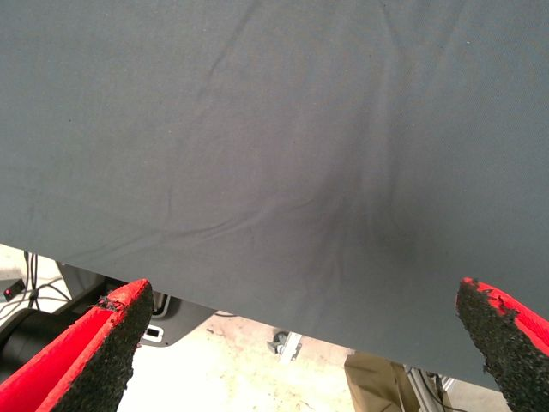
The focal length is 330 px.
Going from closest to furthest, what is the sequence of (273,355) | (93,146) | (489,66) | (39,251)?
(489,66), (93,146), (39,251), (273,355)

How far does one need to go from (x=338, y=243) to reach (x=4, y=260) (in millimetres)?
1507

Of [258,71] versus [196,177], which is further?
[196,177]

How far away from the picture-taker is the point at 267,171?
29.4 cm

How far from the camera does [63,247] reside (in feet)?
1.052

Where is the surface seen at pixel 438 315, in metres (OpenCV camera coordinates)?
(0.166, 0.118, 0.341)

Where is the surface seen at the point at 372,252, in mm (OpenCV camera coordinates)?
(91, 49, 319)

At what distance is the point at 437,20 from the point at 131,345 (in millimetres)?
291

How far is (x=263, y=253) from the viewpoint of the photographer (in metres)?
0.321

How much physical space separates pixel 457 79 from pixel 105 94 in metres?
0.290

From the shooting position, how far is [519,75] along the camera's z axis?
262 mm

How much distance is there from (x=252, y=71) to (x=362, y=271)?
0.212 m

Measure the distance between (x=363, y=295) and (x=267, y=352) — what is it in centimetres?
121.4

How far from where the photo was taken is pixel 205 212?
1.007 ft

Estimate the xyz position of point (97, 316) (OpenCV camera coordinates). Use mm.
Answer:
(-43, 27, 76)

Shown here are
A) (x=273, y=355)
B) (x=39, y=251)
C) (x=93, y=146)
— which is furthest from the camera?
(x=273, y=355)

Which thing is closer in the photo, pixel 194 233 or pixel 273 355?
pixel 194 233

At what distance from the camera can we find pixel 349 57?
0.262m

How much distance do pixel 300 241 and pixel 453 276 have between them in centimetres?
15.8

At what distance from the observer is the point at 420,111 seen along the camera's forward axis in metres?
0.274

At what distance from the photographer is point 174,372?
4.772ft

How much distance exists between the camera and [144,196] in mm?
302

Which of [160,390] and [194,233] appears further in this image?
[160,390]
